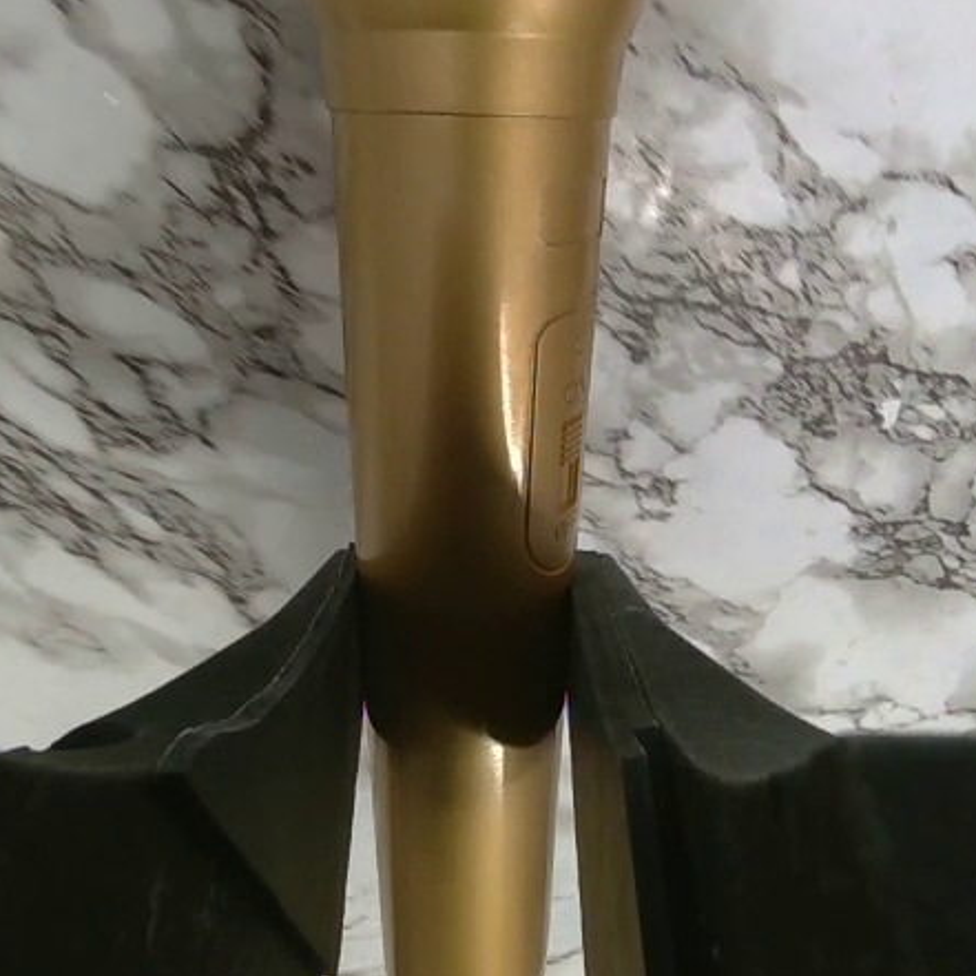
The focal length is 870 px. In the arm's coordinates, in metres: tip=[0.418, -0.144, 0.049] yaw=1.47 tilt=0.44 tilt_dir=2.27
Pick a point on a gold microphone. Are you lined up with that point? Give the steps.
Gold microphone: pixel (474, 38)
Where the gripper would land: (480, 573)
Offset right in the image ≈ -0.004 m
Offset up in the image ≈ 0.085 m
Image right, in the arm's axes = (cos(yaw), sin(yaw)) = (cos(1.47), sin(1.47)) = (0.101, 0.995)
Image up, in the arm's axes = (-sin(yaw), cos(yaw)) = (-0.995, 0.101)
Move = offset right × image right + offset up × image up = -0.004 × (0.101, 0.995) + 0.085 × (-0.995, 0.101) = (-0.085, 0.005) m
Target = tip + move = (0.418, -0.144) + (-0.085, 0.005) = (0.333, -0.139) m
Length of the move = √((-0.085)² + 0.005²) = 0.085 m
Lined up (within 0.02 m)? 0.085 ≥ 0.02, so no
